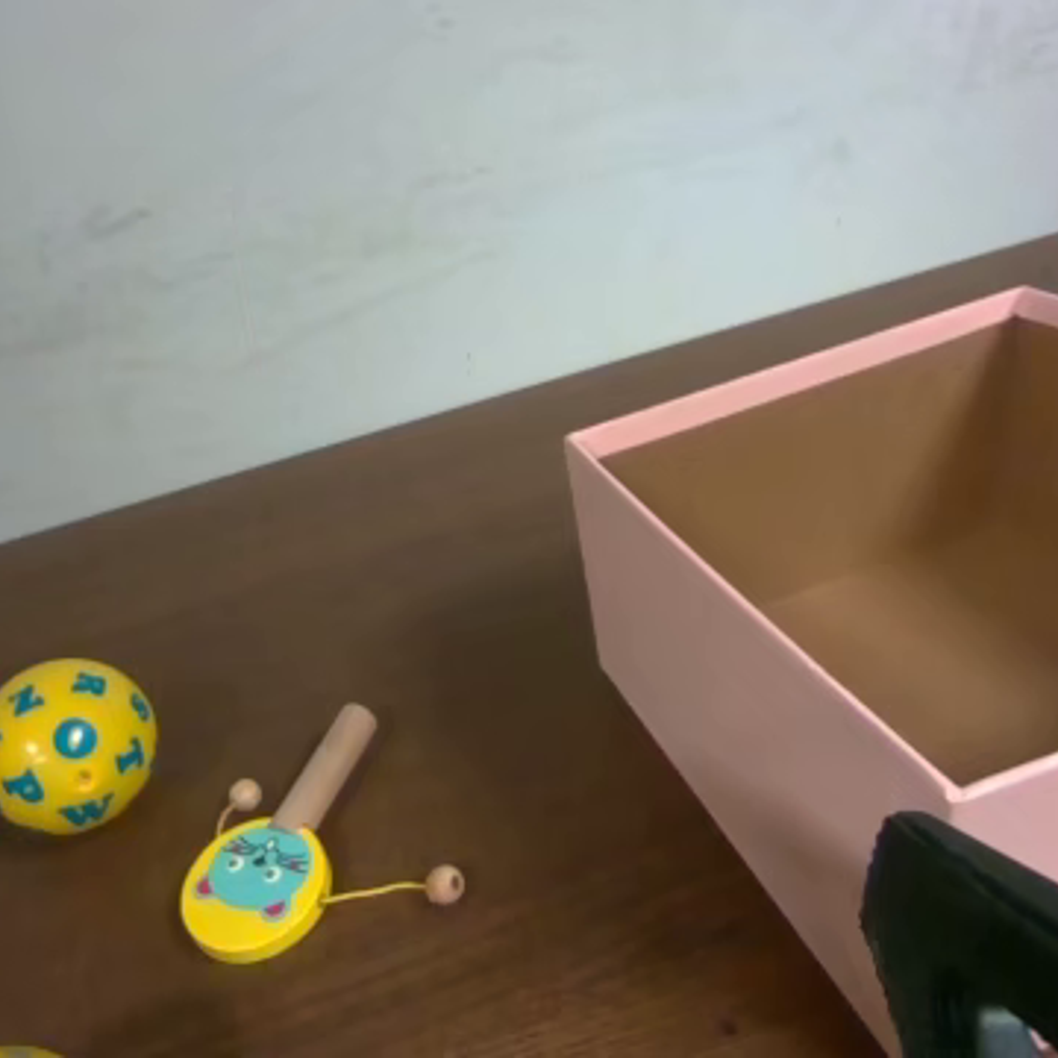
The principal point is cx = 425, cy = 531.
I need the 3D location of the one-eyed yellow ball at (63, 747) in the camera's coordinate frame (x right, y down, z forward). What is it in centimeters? (-12.4, 7.4, 32.8)
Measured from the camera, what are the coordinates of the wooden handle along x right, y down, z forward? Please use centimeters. (-3.5, 8.7, 34.3)
